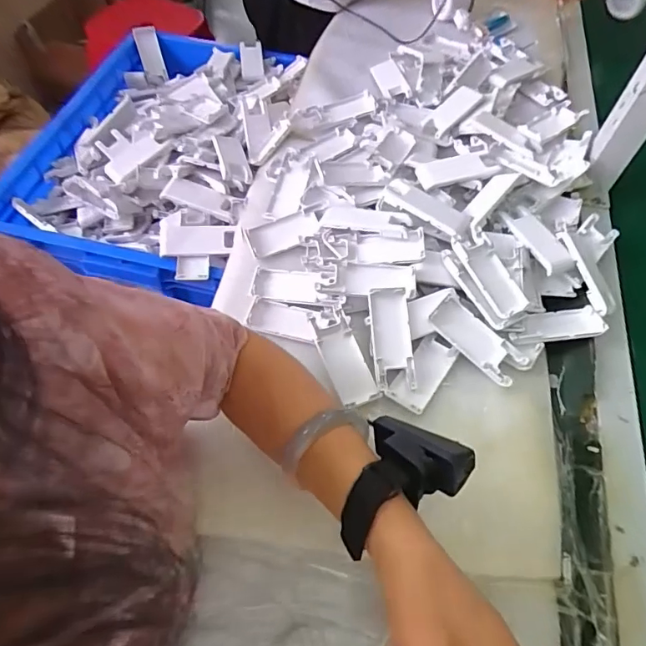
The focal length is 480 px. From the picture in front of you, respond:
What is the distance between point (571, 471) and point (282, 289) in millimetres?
337

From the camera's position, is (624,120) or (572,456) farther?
(624,120)

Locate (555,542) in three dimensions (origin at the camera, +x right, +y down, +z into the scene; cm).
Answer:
(19.6, 18.6, 40.4)

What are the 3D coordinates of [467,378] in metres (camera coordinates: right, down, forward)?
(0.144, 0.055, 0.475)

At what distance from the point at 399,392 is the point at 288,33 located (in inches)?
31.47

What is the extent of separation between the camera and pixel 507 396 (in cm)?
46.4

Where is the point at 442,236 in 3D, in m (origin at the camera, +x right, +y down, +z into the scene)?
(0.137, -0.099, 0.547)

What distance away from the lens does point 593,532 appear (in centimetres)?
41.5

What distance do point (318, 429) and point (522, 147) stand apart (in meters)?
0.495

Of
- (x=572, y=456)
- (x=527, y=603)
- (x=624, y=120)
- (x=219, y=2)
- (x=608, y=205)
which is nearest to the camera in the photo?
(x=527, y=603)

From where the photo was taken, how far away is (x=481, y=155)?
0.598 metres

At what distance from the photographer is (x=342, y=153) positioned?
2.068 feet

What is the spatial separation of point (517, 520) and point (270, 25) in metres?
0.976

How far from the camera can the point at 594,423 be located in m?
0.468

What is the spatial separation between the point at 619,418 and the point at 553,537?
0.149 meters

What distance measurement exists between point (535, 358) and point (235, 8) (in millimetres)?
2452

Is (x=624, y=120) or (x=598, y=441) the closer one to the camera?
(x=598, y=441)

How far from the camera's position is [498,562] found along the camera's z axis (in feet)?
1.278

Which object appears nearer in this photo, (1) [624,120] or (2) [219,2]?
(1) [624,120]

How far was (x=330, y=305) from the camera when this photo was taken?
0.506 meters

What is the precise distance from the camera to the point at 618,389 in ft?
1.613

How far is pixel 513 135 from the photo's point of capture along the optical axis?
633mm

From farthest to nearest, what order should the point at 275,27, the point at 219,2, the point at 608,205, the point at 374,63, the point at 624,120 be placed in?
the point at 219,2 → the point at 275,27 → the point at 374,63 → the point at 608,205 → the point at 624,120
